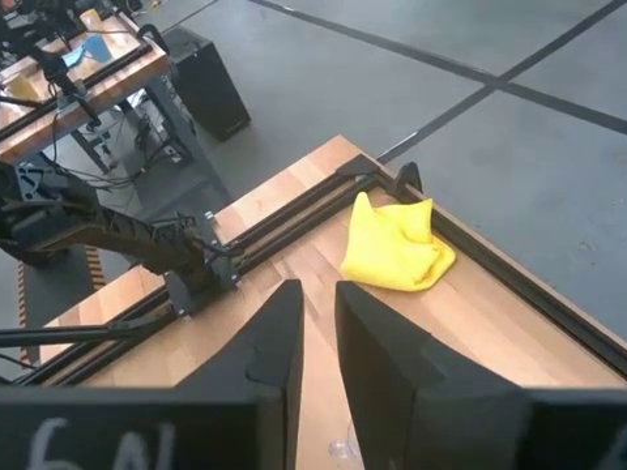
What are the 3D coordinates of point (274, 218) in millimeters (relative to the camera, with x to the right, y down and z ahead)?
(-74, -31, 807)

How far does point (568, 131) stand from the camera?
1990 mm

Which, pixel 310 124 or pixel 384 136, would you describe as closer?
pixel 384 136

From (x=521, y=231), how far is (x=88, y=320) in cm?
156.6

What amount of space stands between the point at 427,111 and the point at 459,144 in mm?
358

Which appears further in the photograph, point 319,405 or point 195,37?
point 195,37

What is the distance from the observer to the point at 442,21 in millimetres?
3008

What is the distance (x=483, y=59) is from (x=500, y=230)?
1.316m

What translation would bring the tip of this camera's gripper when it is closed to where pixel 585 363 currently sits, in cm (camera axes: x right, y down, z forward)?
(30.6, 12.8, 39.6)

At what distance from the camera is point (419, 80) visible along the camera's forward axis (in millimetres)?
2632

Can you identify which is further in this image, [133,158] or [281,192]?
[133,158]

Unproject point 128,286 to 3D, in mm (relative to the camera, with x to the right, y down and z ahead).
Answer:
(-373, 104, 837)

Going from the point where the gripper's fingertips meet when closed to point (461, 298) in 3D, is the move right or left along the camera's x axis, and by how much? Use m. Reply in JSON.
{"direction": "right", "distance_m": 0.200}

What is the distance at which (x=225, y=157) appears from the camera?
9.075 ft

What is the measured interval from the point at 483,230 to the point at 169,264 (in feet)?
4.782

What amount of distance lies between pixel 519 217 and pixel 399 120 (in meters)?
0.950

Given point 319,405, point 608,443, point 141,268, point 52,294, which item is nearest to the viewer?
point 608,443

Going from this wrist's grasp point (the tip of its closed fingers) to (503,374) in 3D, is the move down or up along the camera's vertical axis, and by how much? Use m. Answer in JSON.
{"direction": "down", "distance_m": 0.147}

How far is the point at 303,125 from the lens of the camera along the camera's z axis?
2.716 metres

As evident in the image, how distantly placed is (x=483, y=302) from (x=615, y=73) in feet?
7.032

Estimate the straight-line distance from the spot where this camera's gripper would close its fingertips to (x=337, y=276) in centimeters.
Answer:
58.8

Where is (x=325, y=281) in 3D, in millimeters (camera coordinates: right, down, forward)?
(19, 75, 697)

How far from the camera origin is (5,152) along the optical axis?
1.599 m

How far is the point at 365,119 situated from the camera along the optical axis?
255.0 cm

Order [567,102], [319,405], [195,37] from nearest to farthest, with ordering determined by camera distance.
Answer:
[319,405], [567,102], [195,37]

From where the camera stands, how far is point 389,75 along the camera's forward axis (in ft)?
9.138

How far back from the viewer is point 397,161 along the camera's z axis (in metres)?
2.228
